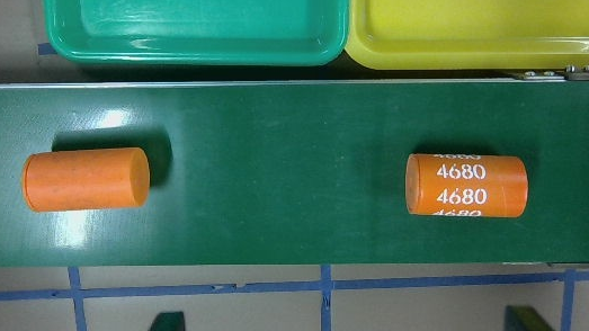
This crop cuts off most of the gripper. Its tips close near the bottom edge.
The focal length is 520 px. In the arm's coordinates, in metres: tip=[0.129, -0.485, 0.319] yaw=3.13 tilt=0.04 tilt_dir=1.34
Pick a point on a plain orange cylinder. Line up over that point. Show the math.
Plain orange cylinder: pixel (81, 178)
Where the gripper would land: (321, 157)
Gap right in the picture ≈ -0.178 m
Gap up in the picture ≈ -0.006 m
Picture right, in the arm's axes = (cos(yaw), sin(yaw)) = (cos(3.13), sin(3.13)) = (-1.000, 0.012)
Picture up, in the arm's axes = (-sin(yaw), cos(yaw)) = (-0.012, -1.000)
Move = gap right × picture right + gap up × picture up = -0.178 × (-1.000, 0.012) + (-0.006) × (-0.012, -1.000) = (0.178, 0.004) m
New position = tip + move = (0.129, -0.485) + (0.178, 0.004) = (0.307, -0.481) m
Length of the move = √(0.178² + 0.004²) = 0.178 m
Lined up to begin with (within 0.02 m)? 0.178 ≥ 0.02, so no
